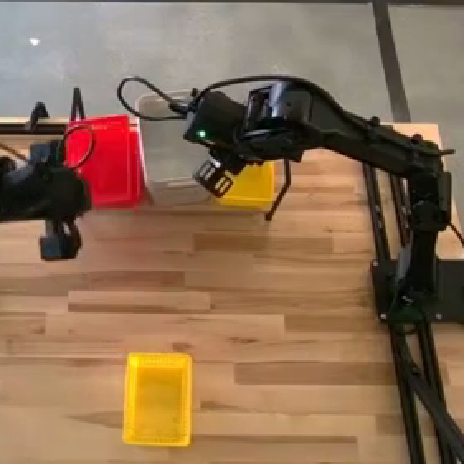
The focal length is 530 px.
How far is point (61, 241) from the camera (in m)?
0.802
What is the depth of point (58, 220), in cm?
82.9
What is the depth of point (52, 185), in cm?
68.0
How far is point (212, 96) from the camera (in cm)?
64.1
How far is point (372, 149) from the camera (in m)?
0.624
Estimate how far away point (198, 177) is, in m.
0.769
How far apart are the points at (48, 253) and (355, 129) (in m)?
0.476
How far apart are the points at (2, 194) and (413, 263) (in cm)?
65.8
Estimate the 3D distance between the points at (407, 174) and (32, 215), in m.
0.505
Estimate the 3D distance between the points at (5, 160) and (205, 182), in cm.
28.2
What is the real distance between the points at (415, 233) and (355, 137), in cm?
24.7
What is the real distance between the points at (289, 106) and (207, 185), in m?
0.208
